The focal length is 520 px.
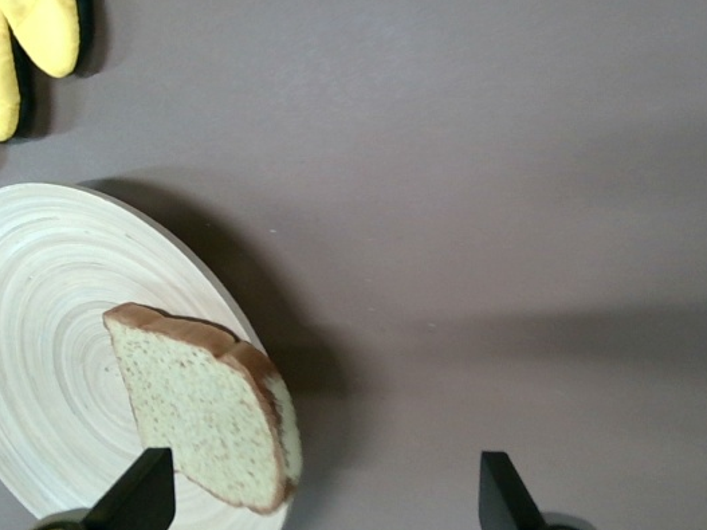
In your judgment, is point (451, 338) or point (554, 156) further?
point (451, 338)

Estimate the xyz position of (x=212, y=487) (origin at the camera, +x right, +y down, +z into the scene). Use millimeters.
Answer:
(-85, 134, 311)

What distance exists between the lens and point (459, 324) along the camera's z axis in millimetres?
271

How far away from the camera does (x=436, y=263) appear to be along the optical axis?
26.6 cm

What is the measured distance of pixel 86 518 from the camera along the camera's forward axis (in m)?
0.114

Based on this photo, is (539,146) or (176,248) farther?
(176,248)

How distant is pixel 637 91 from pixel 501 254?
9.0 cm

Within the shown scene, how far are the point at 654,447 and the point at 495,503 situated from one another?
0.170 m

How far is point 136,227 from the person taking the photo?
28.9 cm

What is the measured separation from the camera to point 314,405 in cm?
32.4

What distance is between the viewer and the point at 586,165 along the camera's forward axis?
0.226 metres

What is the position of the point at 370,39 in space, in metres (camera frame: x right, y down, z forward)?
(0.008, -0.107, 0.247)

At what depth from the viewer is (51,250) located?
0.340 meters

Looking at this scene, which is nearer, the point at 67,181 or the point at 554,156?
the point at 554,156

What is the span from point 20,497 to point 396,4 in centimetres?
45.5

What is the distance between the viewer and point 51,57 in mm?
296

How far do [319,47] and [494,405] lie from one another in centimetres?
20.6

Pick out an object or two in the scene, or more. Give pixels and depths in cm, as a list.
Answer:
- bread (200, 413): 29.3 cm
